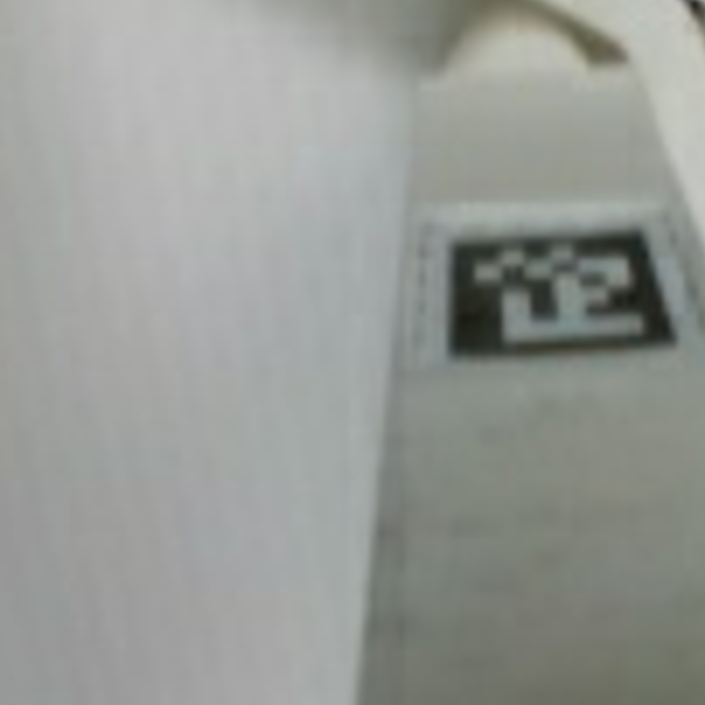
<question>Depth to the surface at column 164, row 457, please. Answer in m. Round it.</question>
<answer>~0.20 meters</answer>
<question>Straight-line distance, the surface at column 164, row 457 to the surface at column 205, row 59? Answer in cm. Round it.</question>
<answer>~4 centimeters</answer>
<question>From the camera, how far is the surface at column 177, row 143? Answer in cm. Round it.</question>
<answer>~19 centimeters</answer>
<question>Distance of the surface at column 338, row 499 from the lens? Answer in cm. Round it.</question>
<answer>~20 centimeters</answer>
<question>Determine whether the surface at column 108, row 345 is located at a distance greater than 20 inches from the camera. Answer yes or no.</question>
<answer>No</answer>
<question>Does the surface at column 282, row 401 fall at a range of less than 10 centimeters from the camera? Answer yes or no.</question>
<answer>No</answer>
